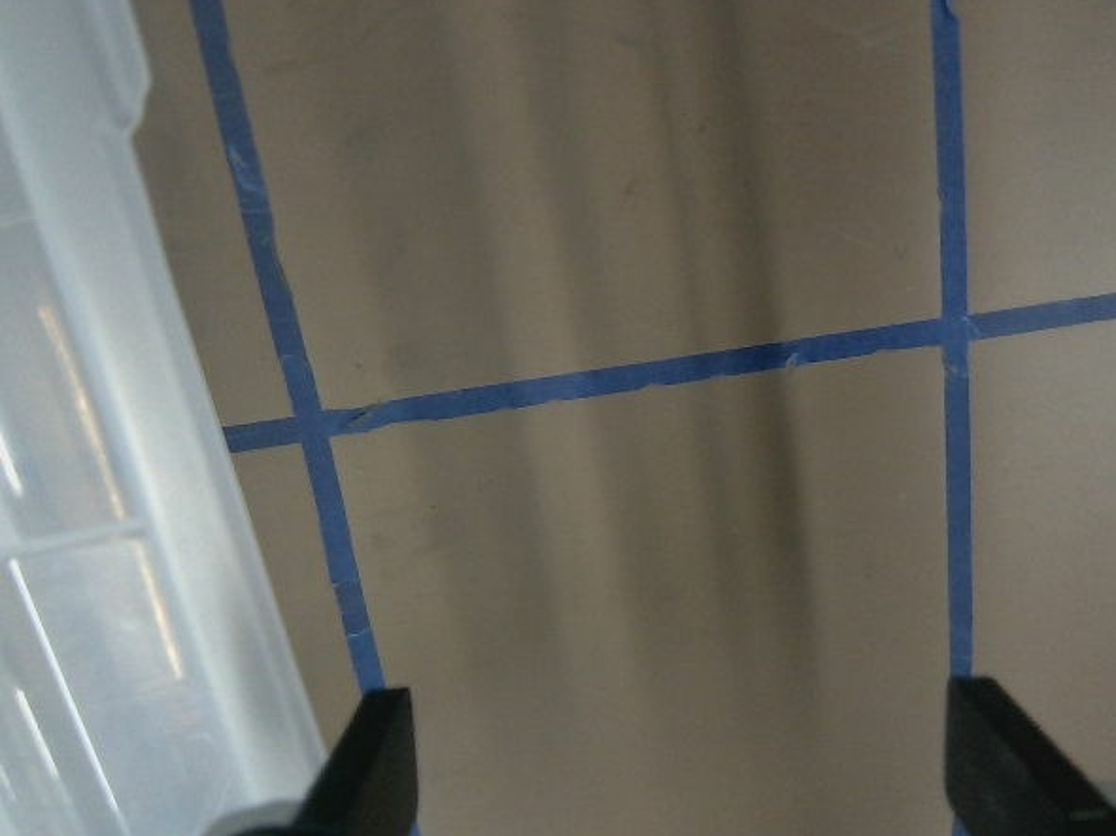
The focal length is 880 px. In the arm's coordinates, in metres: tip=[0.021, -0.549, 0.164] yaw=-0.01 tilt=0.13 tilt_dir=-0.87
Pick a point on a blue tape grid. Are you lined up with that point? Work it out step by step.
Blue tape grid: at (624, 374)
Going straight down, the gripper lands at: (601, 446)
Gap right in the picture ≈ 0.009 m
Gap up in the picture ≈ 0.027 m
Picture right, in the arm's axes = (cos(yaw), sin(yaw)) = (cos(-0.01), sin(-0.01)) = (1.000, -0.010)
Picture up, in the arm's axes = (-sin(yaw), cos(yaw)) = (0.010, 1.000)
Move = gap right × picture right + gap up × picture up = 0.009 × (1.000, -0.010) + 0.027 × (0.010, 1.000) = (0.009, 0.027) m
New position = tip + move = (0.021, -0.549) + (0.009, 0.027) = (0.030, -0.522) m
Distance to move = √(0.009² + 0.027²) = 0.028 m
Lined up (within 0.02 m)? 0.028 ≥ 0.02, so no
